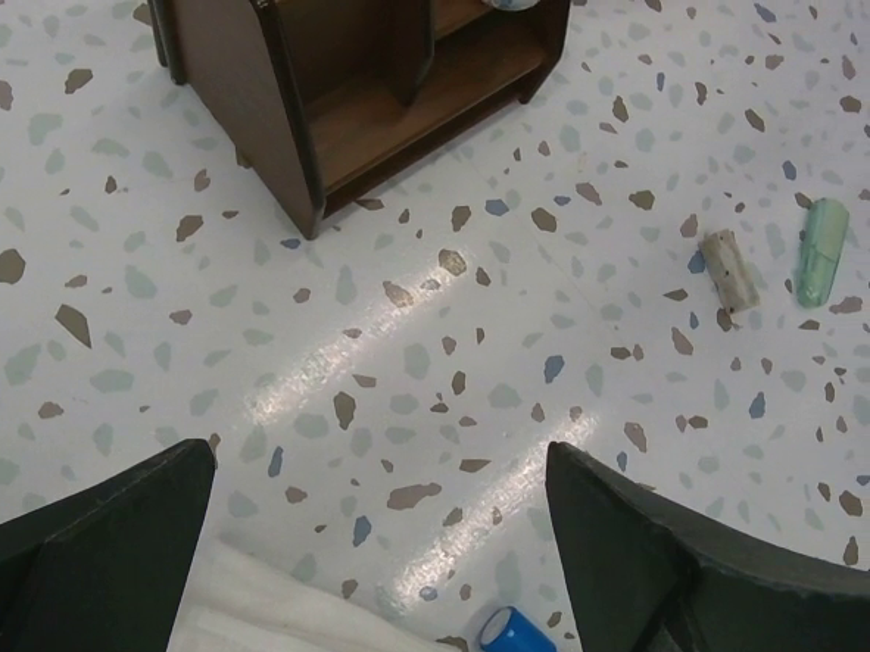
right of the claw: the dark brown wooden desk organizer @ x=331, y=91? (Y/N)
N
